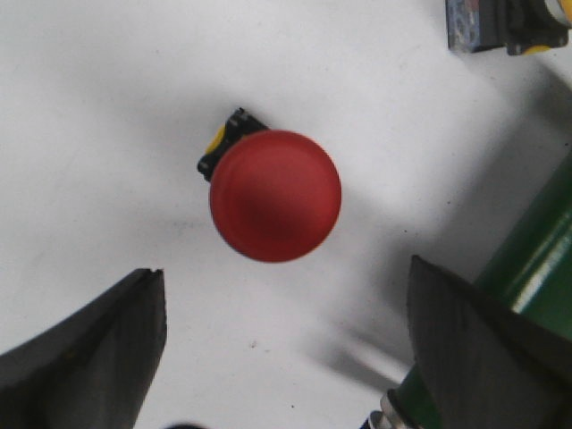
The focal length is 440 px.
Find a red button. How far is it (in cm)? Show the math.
Position in the image: (274, 183)
Edge pixels: (275, 130), (275, 261)
Size in the image = 261 - 130 = 131 px
Real size: about 3.8 cm
Distance = focal length * real size / size in the image = 440 * 3.8 / 131 = 12.8 cm
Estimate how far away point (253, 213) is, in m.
0.124
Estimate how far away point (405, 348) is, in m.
0.237
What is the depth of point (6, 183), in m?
0.182
